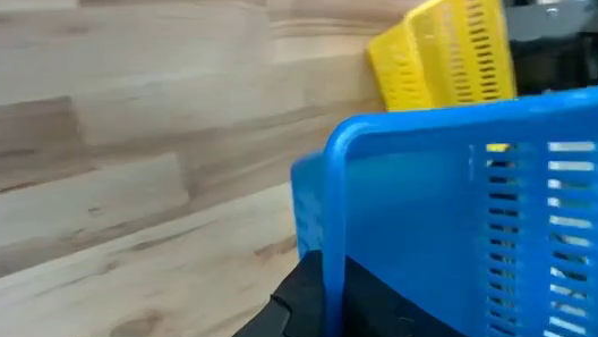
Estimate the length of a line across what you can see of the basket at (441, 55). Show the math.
Real size ≈ 12.5 cm
Edge pixels: (372, 62), (508, 44)
Size in the image = √((508 − 372)² + (62 − 44)²) = 137 px
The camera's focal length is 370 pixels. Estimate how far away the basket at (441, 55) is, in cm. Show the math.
Distance from the camera = focal length × real size / size in the image = 370 × 12.5 / 137 = 33.8 cm
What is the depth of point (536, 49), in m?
0.364
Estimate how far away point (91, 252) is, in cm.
22.6
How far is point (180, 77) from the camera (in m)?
0.236
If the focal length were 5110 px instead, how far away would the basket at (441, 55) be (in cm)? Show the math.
Distance from the camera = focal length × real size / size in the image = 5110 × 12.5 / 137 = 466.2 cm
